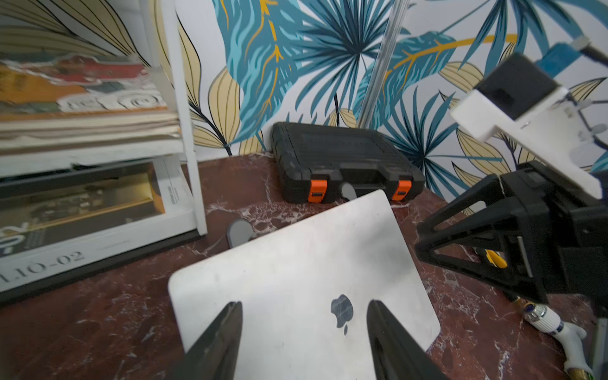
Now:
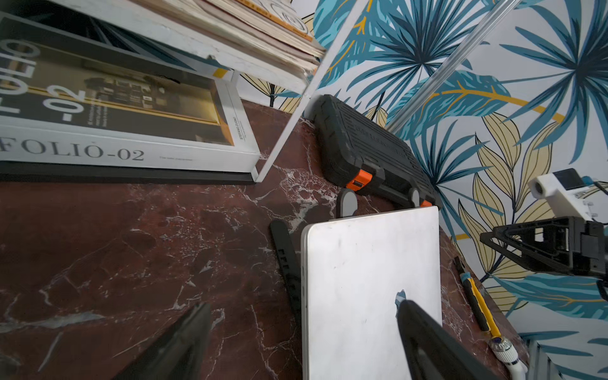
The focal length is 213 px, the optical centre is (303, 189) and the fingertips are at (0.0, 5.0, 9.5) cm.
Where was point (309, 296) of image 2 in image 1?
[183, 341]
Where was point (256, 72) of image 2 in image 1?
[126, 156]
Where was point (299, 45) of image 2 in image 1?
[150, 118]
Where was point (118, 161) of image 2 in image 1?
[62, 267]
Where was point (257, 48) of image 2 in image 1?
[110, 139]
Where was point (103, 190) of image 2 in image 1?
[55, 295]
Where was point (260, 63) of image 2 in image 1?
[124, 147]
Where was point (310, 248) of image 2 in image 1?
[175, 296]
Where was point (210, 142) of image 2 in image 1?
[139, 219]
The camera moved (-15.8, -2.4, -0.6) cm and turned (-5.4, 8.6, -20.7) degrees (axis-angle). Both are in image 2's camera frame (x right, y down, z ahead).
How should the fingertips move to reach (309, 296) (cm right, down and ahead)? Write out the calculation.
Same point in image 1: (183, 341)
Lens distortion: small
Without the rotation = (183, 341) rotated by (5.4, -8.6, 20.7) degrees = (98, 269)
Parallax in x = 98 - 309 = -211 px
Pixels from centre = 98 - 303 = -205 px
Depth = (focal length · move right - pixels from centre · move ahead) / parallax = (213 · (-15.8) - (-205) · (-0.6)) / (-211) = (-3365.4 - 123) / (-211) = -3488.4 / (-211) = 16.5 cm
Right of the camera ≈ 0.5 cm
Down from the camera ≈ 7.7 cm
From the fingertips = (right, down, depth) - fingertips = (0.5, 7.7, 16.5) - (0.0, 5.0, 9.5) = (0.5, 2.7, 7.0) cm
Between the fingers? no
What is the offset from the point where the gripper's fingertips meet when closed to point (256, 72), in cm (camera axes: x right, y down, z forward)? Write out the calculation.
Same point in image 1: (126, 156)
Lens distortion: small
Without the rotation = (126, 156) rotated by (5.4, -8.6, 20.7) degrees = (89, 50)
Parallax in x = 89 - 256 = -167 px
Pixels from centre = 89 - 303 = -214 px
Depth = (focal length · move right - pixels from centre · move ahead) / parallax = (213 · (-15.8) - (-214) · (-0.6)) / (-167) = (-3365.4 - 128.4) / (-167) = -3493.8 / (-167) = 20.9 cm
Right of the camera ≈ -4.7 cm
Down from the camera ≈ -10.7 cm
From the fingertips = (right, down, depth) - fingertips = (-4.7, -10.7, 20.9) - (0.0, 5.0, 9.5) = (-4.7, -15.7, 11.4) cm
Between the fingers? no
